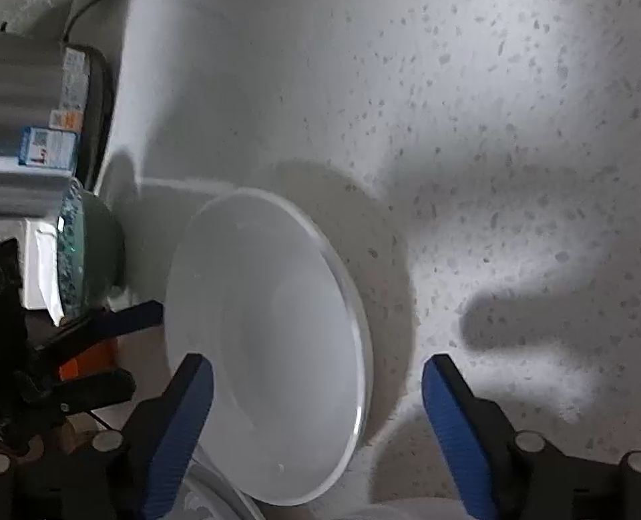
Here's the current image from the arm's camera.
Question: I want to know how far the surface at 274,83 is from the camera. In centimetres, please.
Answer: 20.3

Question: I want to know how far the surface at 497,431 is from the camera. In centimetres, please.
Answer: 8.0

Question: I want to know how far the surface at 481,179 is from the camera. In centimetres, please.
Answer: 12.9

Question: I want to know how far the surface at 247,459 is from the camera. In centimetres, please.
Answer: 19.3

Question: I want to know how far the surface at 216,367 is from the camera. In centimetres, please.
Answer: 23.4

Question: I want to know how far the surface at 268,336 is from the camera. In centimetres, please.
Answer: 20.4

